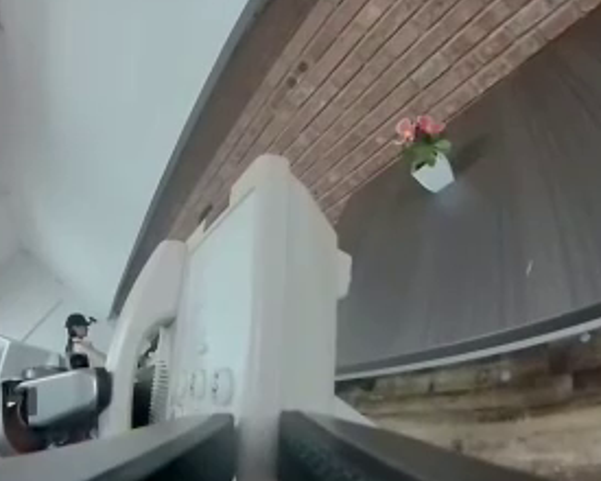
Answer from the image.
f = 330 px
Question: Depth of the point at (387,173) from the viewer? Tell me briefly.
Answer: Close to 107.9 centimetres.

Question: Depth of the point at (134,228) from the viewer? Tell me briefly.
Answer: Close to 194.4 centimetres.

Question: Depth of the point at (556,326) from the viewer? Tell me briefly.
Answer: Close to 29.2 centimetres.

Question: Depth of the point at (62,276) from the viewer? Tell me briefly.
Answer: Close to 357.9 centimetres.

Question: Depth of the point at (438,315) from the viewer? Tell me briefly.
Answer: Close to 43.6 centimetres.

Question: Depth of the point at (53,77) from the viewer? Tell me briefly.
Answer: Close to 131.0 centimetres.

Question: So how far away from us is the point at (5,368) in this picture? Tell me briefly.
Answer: The point at (5,368) sits about 17.6 centimetres away.

